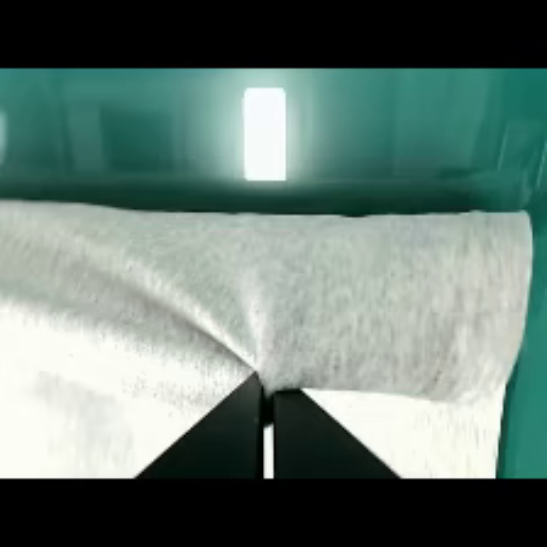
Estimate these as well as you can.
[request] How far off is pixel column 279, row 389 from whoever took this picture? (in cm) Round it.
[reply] Somewhere near 15 centimetres.
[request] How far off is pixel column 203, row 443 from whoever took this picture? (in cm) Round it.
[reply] Somewhere near 12 centimetres.
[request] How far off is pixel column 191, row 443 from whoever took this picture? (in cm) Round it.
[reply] Somewhere near 12 centimetres.
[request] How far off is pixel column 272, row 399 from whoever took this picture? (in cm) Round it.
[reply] Somewhere near 15 centimetres.
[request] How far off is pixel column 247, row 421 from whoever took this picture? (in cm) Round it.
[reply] Somewhere near 13 centimetres.
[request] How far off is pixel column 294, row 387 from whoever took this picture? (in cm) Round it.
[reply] Somewhere near 15 centimetres.
